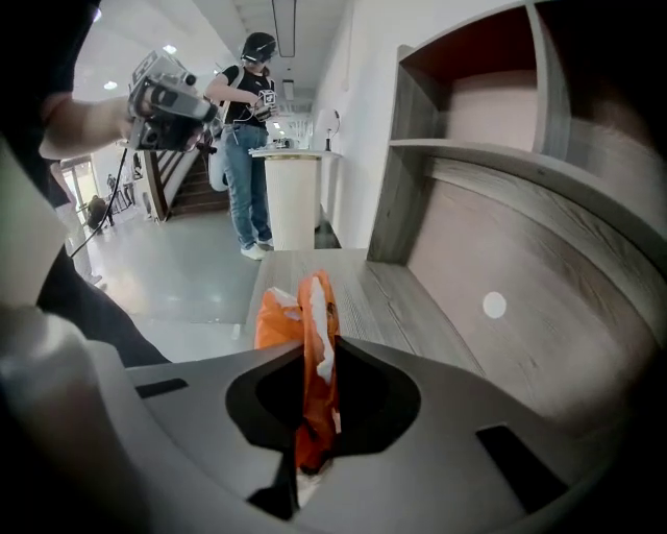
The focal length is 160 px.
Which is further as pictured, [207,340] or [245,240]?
[245,240]

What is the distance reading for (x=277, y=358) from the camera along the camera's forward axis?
72 mm

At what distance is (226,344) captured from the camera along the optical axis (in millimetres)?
664

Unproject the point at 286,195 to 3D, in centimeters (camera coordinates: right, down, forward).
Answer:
(-24.6, -37.2, 82.0)

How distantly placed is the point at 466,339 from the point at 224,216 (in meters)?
2.690

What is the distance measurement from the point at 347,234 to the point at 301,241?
32.7cm

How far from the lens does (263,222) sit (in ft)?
4.198

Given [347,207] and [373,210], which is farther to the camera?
[347,207]

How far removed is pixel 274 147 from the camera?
730 millimetres

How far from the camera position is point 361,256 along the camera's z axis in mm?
517

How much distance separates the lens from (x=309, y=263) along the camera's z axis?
46.7cm

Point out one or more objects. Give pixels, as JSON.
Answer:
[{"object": "staircase", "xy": [177, 183]}]

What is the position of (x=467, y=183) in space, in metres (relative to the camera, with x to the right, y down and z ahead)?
(0.283, -0.164, 0.242)

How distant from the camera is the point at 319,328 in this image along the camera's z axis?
9.3 cm

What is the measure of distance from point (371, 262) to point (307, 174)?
2.010 feet

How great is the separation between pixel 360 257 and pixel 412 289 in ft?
0.630

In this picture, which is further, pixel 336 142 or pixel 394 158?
pixel 336 142

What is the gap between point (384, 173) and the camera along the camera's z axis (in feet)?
1.136
